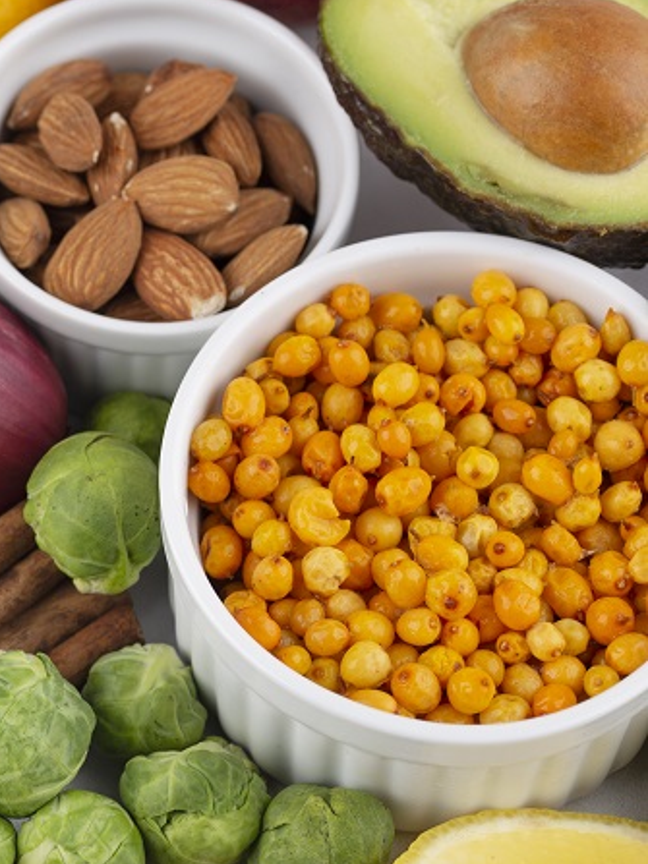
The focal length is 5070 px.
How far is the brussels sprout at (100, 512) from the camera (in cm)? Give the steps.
Edges: (92, 430), (92, 594)
True size ~ 2.9 cm
Size in pixels = 594 - 430 = 164 px
Depth = focal length * true size / size in pixels = 5070 * 2.9 / 164 = 89.7 cm
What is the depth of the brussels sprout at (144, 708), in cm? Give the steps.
Edges: (95, 741), (207, 710)
True size ~ 2.1 cm
Size in pixels = sqrt((207 - 95)**2 + (741 - 710)**2) = 116 px
Depth = focal length * true size / size in pixels = 5070 * 2.1 / 116 = 91.8 cm
